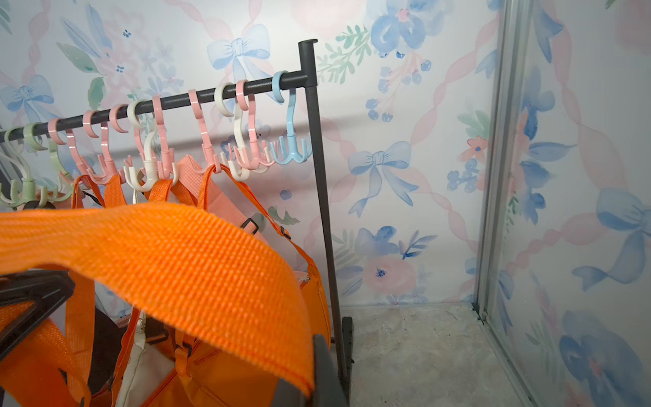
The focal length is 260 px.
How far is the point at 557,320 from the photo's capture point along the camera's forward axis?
1.560ft

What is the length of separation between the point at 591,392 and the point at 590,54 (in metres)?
0.462

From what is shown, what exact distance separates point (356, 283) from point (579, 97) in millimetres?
577

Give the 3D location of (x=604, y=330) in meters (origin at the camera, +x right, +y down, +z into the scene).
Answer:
(0.393, 0.166, 0.387)

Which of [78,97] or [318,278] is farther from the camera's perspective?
[78,97]

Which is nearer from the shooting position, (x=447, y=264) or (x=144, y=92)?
(x=144, y=92)

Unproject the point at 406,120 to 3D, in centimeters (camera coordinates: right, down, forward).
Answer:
(17.5, -17.0, 57.8)

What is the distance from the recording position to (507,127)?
1.767ft

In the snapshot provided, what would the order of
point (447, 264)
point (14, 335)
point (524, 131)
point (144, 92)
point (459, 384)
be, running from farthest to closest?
point (447, 264)
point (144, 92)
point (459, 384)
point (524, 131)
point (14, 335)

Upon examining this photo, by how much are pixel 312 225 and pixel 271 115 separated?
279mm

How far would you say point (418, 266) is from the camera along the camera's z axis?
71.4 centimetres

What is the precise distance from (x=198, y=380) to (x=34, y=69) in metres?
0.758

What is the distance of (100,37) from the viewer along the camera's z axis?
0.548 m

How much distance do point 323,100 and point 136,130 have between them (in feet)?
1.183

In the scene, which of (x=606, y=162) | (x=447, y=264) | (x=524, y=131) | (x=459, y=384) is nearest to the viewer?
(x=606, y=162)

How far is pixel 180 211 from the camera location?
0.080 meters

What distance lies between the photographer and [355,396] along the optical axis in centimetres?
54.0

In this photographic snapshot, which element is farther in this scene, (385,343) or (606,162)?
(385,343)

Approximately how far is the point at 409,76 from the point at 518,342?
59.5 cm

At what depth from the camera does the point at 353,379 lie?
1.870 feet

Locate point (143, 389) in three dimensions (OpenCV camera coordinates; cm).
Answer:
(-29.3, 28.0, 40.4)

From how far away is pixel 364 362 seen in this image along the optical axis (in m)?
0.602

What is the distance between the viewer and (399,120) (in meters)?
0.579
